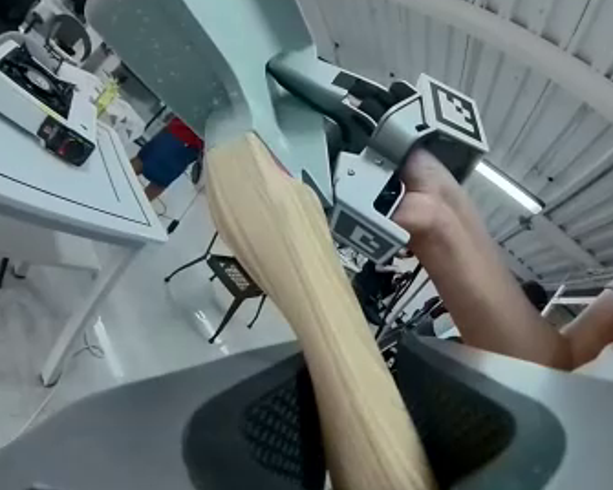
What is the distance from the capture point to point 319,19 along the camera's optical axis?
298.7 cm

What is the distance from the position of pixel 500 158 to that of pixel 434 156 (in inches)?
123.54

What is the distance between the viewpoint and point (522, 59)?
3.844 ft

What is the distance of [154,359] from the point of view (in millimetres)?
1518

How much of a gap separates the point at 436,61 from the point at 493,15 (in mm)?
898

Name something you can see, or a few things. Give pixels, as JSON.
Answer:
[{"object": "handle", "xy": [308, 324]}, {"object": "pan", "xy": [209, 13]}]

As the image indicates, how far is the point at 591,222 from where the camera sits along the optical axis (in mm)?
1858

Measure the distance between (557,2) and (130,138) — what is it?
2878mm

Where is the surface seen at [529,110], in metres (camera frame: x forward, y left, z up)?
(1.595, -1.787, 1.074)

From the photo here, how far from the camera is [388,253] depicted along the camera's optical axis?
0.629ft

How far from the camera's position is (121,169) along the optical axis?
2.659ft

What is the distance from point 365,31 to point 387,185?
11.024 feet

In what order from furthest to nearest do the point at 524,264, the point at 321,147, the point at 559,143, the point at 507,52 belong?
the point at 524,264 → the point at 559,143 → the point at 507,52 → the point at 321,147

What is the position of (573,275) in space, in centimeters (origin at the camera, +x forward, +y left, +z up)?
(261.0, -345.6, -54.2)

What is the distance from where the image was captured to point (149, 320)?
5.569 feet

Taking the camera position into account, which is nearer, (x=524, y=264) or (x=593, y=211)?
(x=593, y=211)

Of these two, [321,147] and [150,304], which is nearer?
[321,147]

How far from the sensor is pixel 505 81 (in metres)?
1.574
